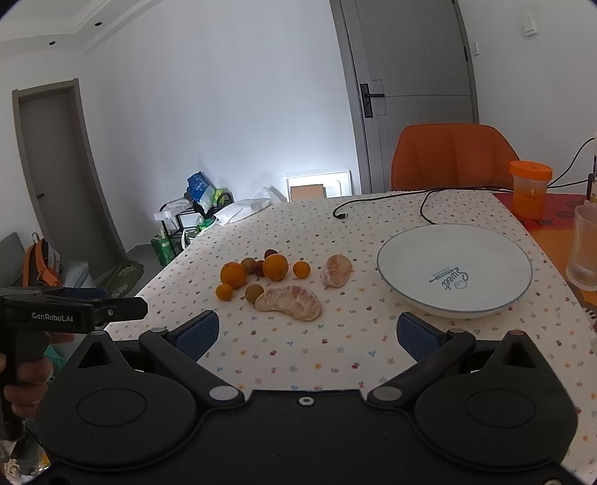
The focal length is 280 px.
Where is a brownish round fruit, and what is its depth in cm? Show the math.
Pixel: (233, 273)
Endpoints: (233, 262), (233, 288)
Apparent size = 288 − 262 = 26 px
Physical size ≈ 4.0 cm
Depth = focal length × physical size ÷ apparent size = 280 × 4.0 ÷ 26 = 43.1 cm
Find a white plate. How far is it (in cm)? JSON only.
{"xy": [450, 270], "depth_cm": 34.3}
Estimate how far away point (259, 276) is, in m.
0.432
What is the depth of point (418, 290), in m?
0.323
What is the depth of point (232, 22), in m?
1.467
